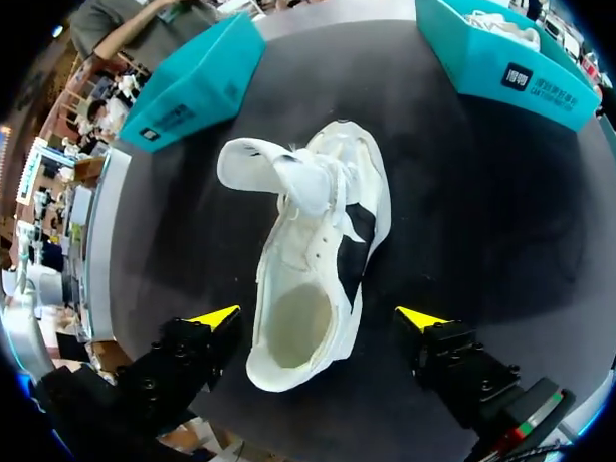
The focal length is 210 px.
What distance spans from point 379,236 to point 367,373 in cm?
16.9

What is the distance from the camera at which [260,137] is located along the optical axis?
1.081 feet

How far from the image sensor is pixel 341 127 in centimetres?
22.4

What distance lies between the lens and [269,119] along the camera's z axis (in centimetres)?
33.3

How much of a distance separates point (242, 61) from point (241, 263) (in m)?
0.428

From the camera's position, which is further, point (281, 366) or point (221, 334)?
point (281, 366)

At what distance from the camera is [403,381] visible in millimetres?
191

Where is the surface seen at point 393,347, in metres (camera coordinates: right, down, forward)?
(0.099, 0.136, 0.207)

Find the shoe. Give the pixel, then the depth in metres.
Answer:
[320, 238], 0.153 metres

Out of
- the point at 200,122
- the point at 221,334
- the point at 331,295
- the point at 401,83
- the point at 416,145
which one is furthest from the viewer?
the point at 200,122

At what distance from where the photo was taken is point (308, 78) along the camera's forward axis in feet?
1.071

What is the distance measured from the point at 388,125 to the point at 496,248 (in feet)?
0.731

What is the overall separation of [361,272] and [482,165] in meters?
0.228

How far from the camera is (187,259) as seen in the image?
338 mm

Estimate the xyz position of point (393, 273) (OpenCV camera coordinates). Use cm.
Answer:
(9.7, 4.9, 22.5)

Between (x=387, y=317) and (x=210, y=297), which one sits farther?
(x=210, y=297)

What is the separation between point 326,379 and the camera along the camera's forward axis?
22.4 cm

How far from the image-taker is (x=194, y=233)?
342mm
